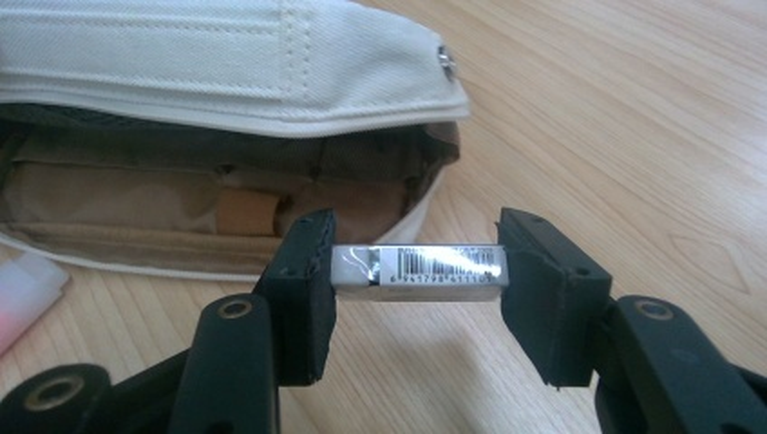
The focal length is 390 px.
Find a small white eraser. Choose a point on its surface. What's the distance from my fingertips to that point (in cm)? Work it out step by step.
Where the fingertips would meet: pixel (413, 239), depth ≈ 11.2 cm
Small white eraser: pixel (418, 268), depth ≈ 8.3 cm
Ahead = object depth - fingertip depth = 8.3 - 11.2 = -2.9 cm
Right of the fingertips ≈ -0.1 cm
Down from the fingertips ≈ 0.4 cm
Straight-line distance = sqrt(ahead^2 + right^2 + down^2) = sqrt((-2.9)^2 + (-0.1)^2 + 0.4^2) = 2.9 cm
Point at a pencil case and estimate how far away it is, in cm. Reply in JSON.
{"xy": [227, 208], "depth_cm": 16.4}
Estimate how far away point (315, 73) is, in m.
0.110
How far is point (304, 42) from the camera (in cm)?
10.9
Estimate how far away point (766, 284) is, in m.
0.149
